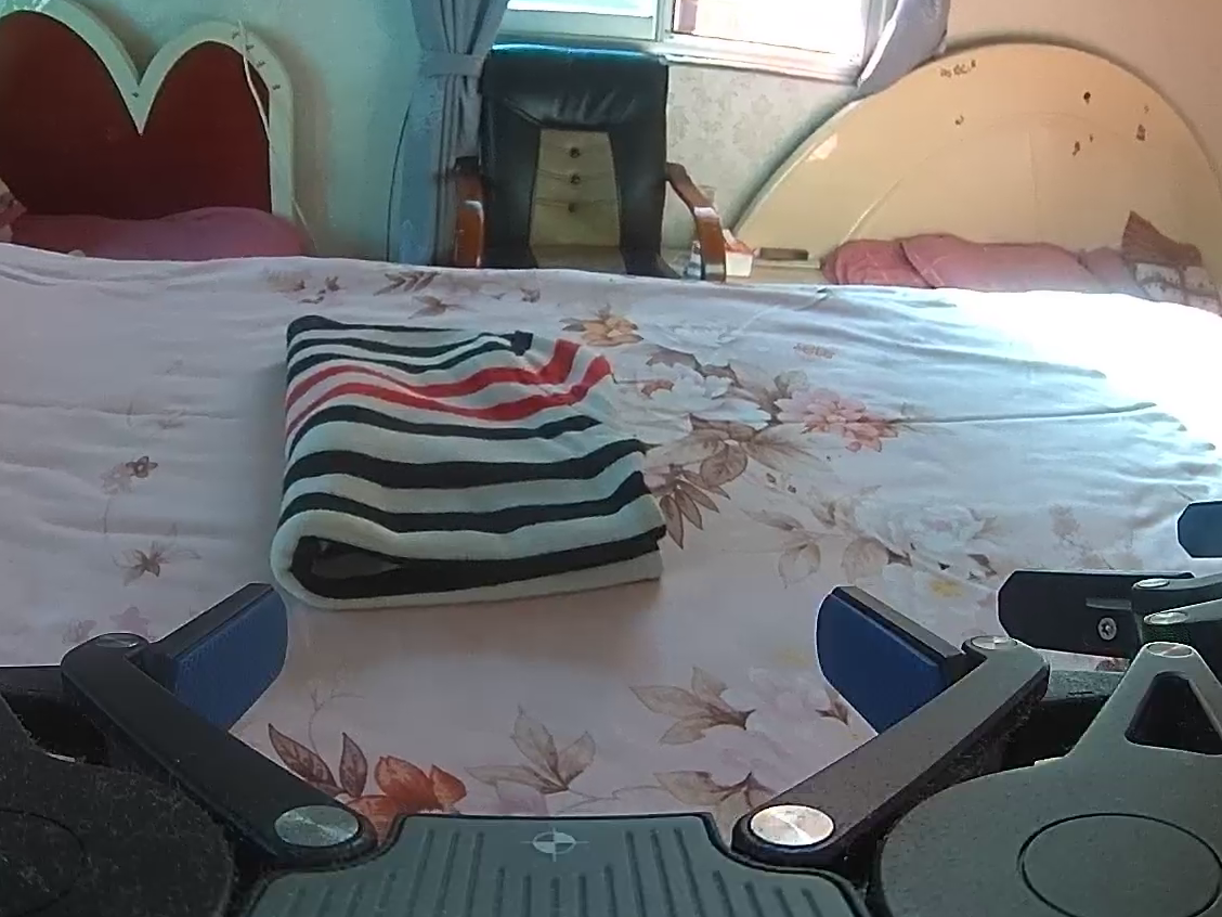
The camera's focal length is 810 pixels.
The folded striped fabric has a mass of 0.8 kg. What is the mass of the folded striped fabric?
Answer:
The folded striped fabric has a mass of 0.8 kg.
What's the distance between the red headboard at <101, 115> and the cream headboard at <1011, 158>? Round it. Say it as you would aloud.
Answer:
Eight feet.
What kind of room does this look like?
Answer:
A bedroom
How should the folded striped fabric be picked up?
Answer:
Grip gently, keeping the folds together
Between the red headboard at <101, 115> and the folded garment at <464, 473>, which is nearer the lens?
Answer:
The folded garment.
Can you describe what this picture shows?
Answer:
A folded striped cloth lies on a pale floral sheet in front of gripper jaws, with a black armchair, a window and two headboards in the background.
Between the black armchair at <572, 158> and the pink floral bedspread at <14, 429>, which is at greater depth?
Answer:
The black armchair.
